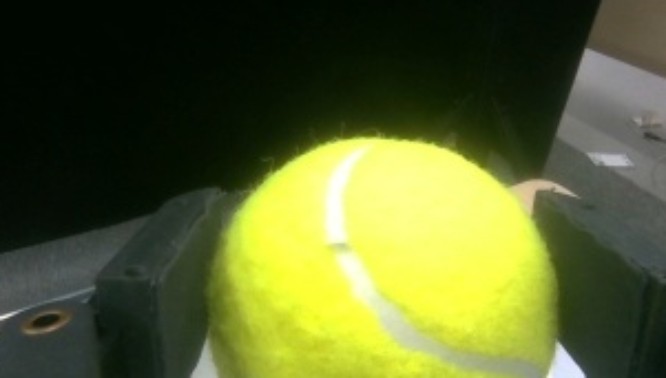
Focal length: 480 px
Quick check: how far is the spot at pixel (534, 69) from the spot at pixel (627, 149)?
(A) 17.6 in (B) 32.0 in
B
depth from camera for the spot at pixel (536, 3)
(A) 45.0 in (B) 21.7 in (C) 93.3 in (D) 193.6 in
A
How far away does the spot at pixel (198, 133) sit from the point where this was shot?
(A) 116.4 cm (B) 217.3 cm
A
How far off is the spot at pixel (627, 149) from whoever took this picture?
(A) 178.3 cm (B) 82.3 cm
A
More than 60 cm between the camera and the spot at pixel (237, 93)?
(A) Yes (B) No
A
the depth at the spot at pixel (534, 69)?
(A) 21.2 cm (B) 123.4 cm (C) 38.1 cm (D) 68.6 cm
B
